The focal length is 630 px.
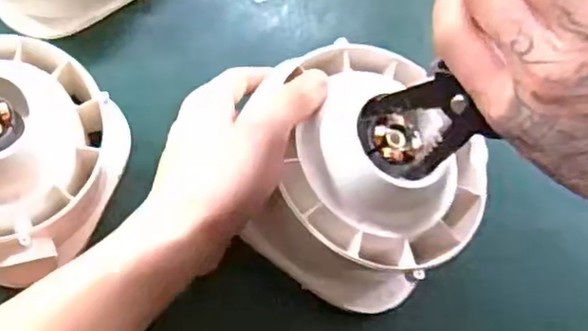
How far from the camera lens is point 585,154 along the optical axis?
266mm

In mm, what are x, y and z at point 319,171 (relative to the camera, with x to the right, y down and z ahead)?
(10, 3, 338)

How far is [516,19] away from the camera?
0.27 meters

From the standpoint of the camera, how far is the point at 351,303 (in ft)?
1.23

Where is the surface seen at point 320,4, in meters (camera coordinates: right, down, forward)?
(0.016, -0.118, 0.469)

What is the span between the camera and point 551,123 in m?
0.27

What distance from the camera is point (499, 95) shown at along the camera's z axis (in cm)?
28.1

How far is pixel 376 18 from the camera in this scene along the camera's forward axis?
470 millimetres

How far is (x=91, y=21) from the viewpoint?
0.43 metres

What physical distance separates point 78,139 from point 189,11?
0.507 feet

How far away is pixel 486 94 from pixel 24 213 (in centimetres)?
23.2

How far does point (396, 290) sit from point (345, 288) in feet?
0.09

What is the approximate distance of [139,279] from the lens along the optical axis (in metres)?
0.29

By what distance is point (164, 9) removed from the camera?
44.9 cm

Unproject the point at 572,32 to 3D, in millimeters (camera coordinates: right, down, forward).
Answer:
(97, -49, 257)

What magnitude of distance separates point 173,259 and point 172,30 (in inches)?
8.17

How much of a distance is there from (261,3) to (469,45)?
0.685ft
